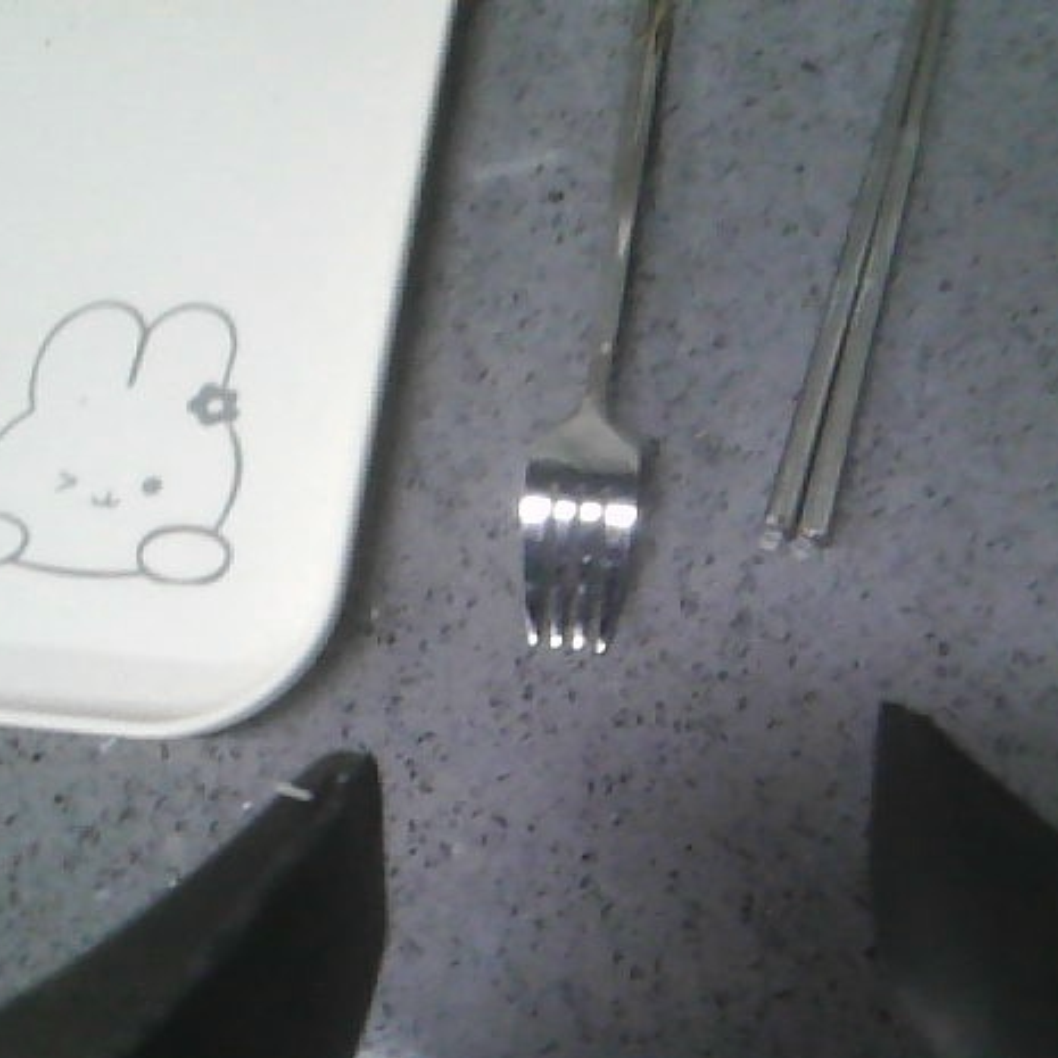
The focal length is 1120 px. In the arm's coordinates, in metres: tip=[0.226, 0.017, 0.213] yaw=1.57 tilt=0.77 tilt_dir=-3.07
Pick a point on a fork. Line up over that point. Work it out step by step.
Fork: pixel (581, 483)
Going straight down, the gripper lands at: (678, 911)
Error right in the picture ~ -0.017 m
Error up in the picture ~ 0.087 m
Picture right, in the arm's axes = (cos(yaw), sin(yaw)) = (cos(1.57), sin(1.57)) = (0.001, 1.000)
Picture up, in the arm's axes = (-sin(yaw), cos(yaw)) = (-1.000, 0.001)
Move = error right * picture right + error up * picture up = -0.017 * (0.001, 1.000) + 0.087 * (-1.000, 0.001) = (-0.087, -0.017) m
New position = tip + move = (0.226, 0.017) + (-0.087, -0.017) = (0.139, 0.000) m
Distance to move = sqrt((-0.087)**2 + (-0.017)**2) = 0.089 m
Lined up to begin with (within 0.02 m)? 0.089 >= 0.02, so no
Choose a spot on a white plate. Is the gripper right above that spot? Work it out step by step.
White plate: pixel (151, 199)
Going straight down, the gripper lands at: (678, 911)
Error right in the picture ~ -0.125 m
Error up in the picture ~ 0.171 m
Picture right, in the arm's axes = (cos(yaw), sin(yaw)) = (cos(1.57), sin(1.57)) = (0.001, 1.000)
Picture up, in the arm's axes = (-sin(yaw), cos(yaw)) = (-1.000, 0.001)
Move = error right * picture right + error up * picture up = -0.125 * (0.001, 1.000) + 0.171 * (-1.000, 0.001) = (-0.171, -0.125) m
New position = tip + move = (0.226, 0.017) + (-0.171, -0.125) = (0.055, -0.108) m
Distance to move = sqrt((-0.171)**2 + (-0.125)**2) = 0.212 m
Lined up (within 0.02 m)? 0.212 >= 0.02, so no
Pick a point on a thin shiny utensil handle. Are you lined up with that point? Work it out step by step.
Thin shiny utensil handle: pixel (651, 44)
Going straight down, the gripper lands at: (678, 911)
Error right in the picture ~ 0.001 m
Error up in the picture ~ 0.212 m
Picture right, in the arm's axes = (cos(yaw), sin(yaw)) = (cos(1.57), sin(1.57)) = (0.001, 1.000)
Picture up, in the arm's axes = (-sin(yaw), cos(yaw)) = (-1.000, 0.001)
Move = error right * picture right + error up * picture up = 0.001 * (0.001, 1.000) + 0.212 * (-1.000, 0.001) = (-0.212, 0.001) m
New position = tip + move = (0.226, 0.017) + (-0.212, 0.001) = (0.014, 0.018) m
Distance to move = sqrt((-0.212)**2 + 0.001**2) = 0.212 m
Lined up (within 0.02 m)? 0.212 >= 0.02, so no
